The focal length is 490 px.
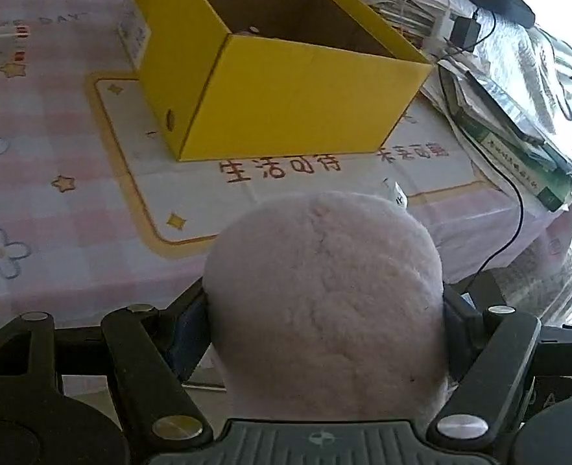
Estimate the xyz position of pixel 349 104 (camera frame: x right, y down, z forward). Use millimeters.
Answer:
(58, -115, 427)

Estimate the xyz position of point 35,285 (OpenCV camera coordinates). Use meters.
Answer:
(-0.146, 0.035, 0.257)

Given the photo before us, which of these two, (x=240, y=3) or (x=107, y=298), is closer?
(x=107, y=298)

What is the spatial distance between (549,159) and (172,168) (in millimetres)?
568

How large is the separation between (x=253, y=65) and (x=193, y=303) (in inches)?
10.02

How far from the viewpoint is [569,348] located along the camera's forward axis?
0.085 meters

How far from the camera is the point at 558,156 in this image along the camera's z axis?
67.3 cm

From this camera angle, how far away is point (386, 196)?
1.554ft

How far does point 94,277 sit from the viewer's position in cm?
27.9

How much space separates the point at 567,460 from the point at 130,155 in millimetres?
358

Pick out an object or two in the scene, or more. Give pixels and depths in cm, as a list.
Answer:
- table [11, 208]: 28.0 cm
- pink plush toy [327, 305]: 11.1 cm

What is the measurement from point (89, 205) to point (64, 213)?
2.0cm

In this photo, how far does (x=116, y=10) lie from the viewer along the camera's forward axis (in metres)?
0.503

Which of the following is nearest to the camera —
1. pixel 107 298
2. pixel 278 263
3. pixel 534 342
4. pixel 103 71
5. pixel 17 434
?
pixel 17 434

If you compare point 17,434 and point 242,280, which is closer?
point 17,434

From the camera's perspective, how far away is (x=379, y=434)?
62 mm

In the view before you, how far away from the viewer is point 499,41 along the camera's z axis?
1.388 metres

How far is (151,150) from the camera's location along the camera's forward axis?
14.75 inches
